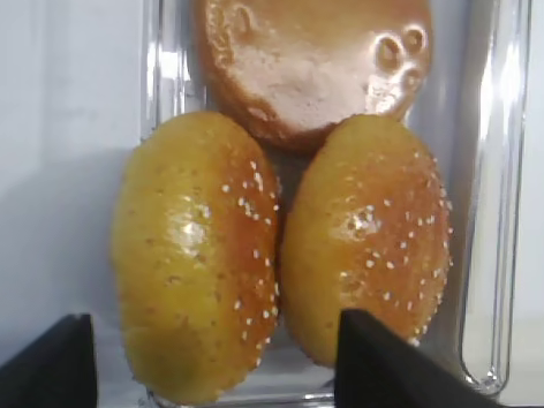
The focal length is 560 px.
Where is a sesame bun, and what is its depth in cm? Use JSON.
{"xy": [195, 211], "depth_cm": 14.6}
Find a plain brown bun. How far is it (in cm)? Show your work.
Location: (295, 62)
Endpoints: (204, 73), (427, 73)
Size in pixels = 427 - 204 = 223 px
Physical size ~ 8.9 cm
Distance = focal length * physical size / size in pixels = 560 * 8.9 / 223 = 22.3 cm
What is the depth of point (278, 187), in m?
0.189
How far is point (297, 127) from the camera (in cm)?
21.5
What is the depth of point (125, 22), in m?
0.219
